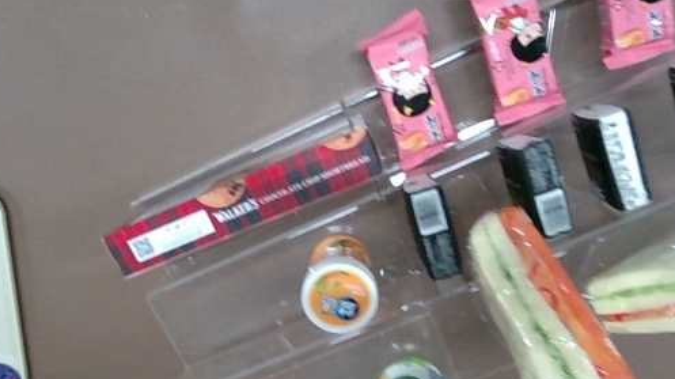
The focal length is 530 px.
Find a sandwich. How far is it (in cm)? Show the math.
Position in the image: (573, 370)
Endpoints: (506, 341), (579, 293)
Apparent size = √((579 − 506)² + (341 − 293)²) = 87 px
True size ≈ 5.5 cm
Depth = focal length × true size / apparent size = 530 × 5.5 / 87 = 33.5 cm
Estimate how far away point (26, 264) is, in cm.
56.6
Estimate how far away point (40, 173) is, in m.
0.540
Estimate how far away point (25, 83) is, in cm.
51.8
